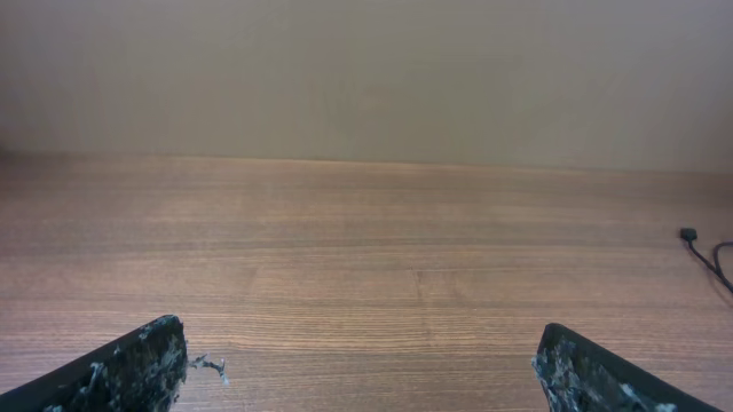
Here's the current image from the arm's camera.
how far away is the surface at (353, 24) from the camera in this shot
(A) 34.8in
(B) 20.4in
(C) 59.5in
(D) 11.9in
(B)
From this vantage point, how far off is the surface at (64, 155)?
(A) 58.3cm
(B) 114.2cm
(A)
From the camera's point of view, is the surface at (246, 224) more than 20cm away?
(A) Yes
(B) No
(A)
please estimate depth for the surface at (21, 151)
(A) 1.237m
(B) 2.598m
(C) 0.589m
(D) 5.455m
(C)
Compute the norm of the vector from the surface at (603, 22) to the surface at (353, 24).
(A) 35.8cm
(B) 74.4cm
(A)
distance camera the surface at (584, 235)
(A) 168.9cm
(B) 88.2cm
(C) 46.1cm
(C)
